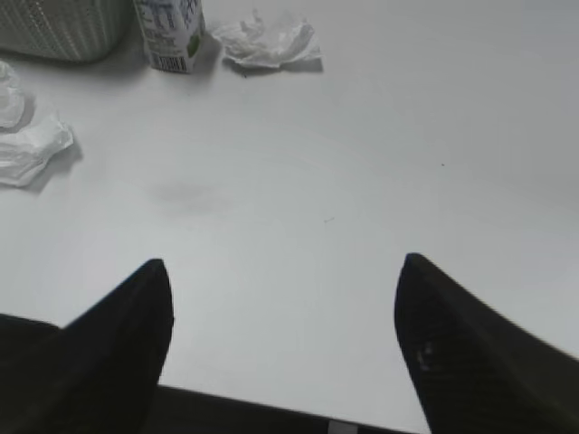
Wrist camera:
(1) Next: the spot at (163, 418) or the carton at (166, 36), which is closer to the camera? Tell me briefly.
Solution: The spot at (163, 418), by the look of it.
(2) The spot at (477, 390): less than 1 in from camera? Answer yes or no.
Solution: no
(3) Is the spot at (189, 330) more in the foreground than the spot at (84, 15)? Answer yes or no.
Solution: yes
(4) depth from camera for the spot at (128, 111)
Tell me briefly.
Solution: Depth: 15.9 in.
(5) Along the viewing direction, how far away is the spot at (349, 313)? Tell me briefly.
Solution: 12.8 in or so.
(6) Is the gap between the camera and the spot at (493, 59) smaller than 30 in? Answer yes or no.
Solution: yes
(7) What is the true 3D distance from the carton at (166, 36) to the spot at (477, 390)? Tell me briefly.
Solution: Around 15.2 in.
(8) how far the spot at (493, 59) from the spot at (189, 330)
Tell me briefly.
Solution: Around 15.8 in.
